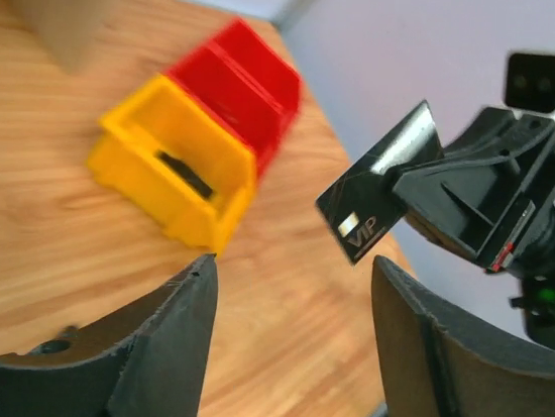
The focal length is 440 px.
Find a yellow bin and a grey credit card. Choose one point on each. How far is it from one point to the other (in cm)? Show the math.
Yellow bin: at (196, 203), depth ≈ 43.8 cm
Grey credit card: at (359, 207), depth ≈ 23.5 cm
Gap in the image plane ≈ 13.5 cm
Depth gap = 43.8 - 23.5 = 20.3 cm
Total distance = √(gap in the image plane² + depth gap²) = √(13.5² + 20.3²) = 24.4 cm
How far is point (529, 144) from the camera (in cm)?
26.1
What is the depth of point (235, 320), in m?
0.49
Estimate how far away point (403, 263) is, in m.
0.80
